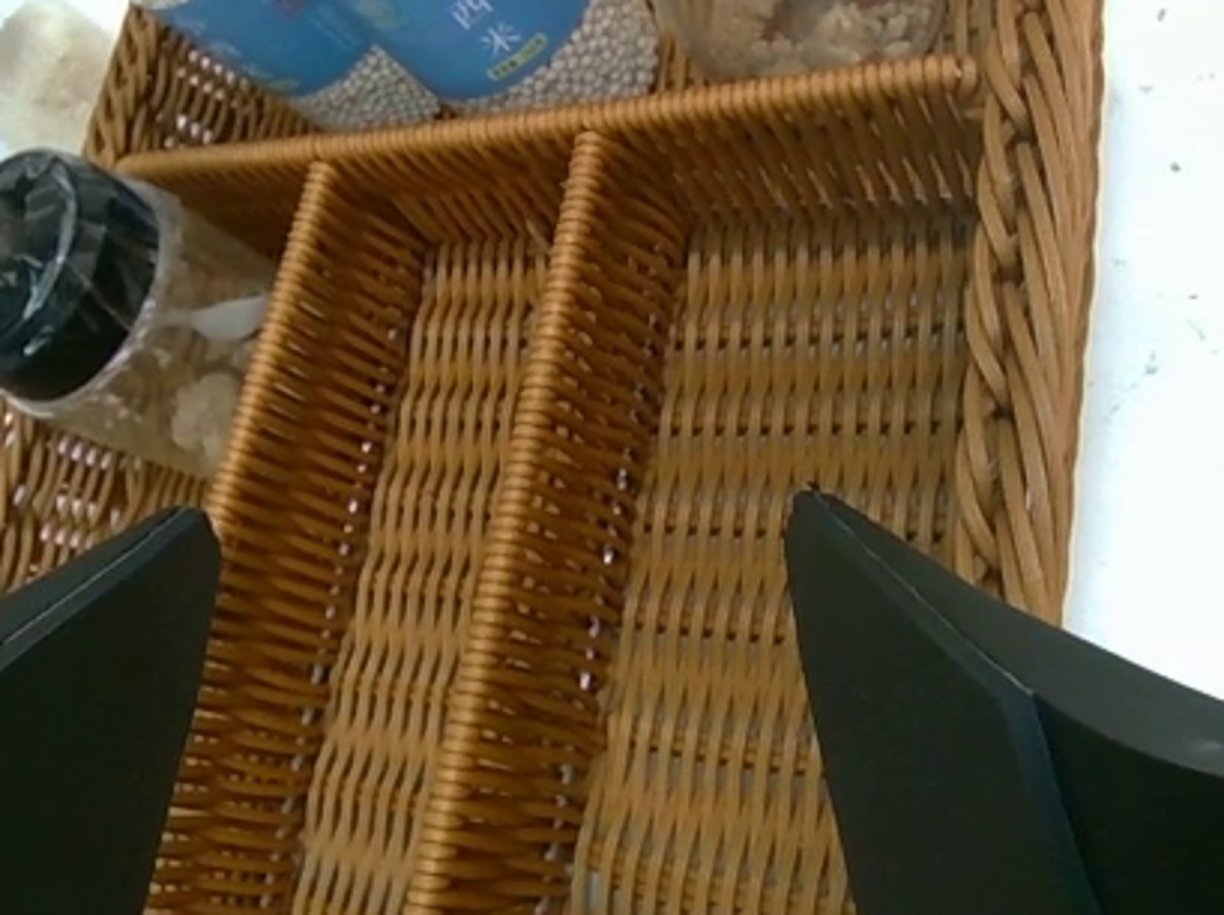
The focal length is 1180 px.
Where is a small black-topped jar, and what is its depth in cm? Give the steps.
Pixel: (76, 291)
Endpoints: (1, 389), (89, 166)
Span in pixels = sqrt((89 - 1)**2 + (389 - 166)**2) = 240 px
Actual span ~ 5.6 cm
Distance from the camera = focal length * actual span / span in pixels = 1180 * 5.6 / 240 = 27.5 cm
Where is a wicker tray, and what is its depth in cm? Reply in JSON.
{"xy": [504, 826], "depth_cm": 24.0}
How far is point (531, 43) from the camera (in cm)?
29.0
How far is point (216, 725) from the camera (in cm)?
28.6
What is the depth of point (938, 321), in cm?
26.4
